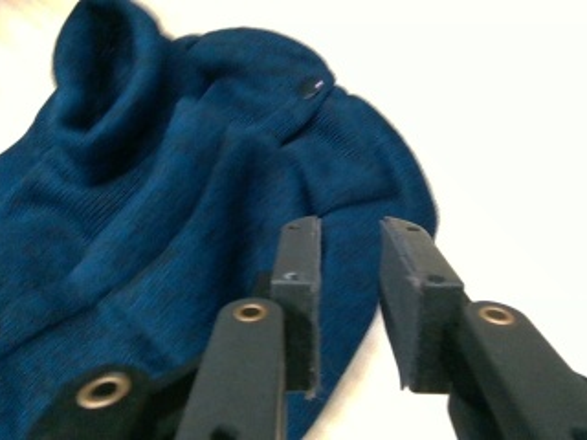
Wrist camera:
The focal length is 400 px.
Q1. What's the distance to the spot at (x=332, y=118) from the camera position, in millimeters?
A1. It's 185 mm away.

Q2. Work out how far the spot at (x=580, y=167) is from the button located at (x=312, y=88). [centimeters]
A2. Straight line: 13.1 cm.

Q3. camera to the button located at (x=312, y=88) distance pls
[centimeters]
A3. Its depth is about 19.1 cm.

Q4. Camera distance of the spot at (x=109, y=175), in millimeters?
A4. Its depth is about 181 mm.

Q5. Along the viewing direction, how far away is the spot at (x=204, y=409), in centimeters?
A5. 5.0 cm.

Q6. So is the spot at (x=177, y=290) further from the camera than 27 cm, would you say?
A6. No.

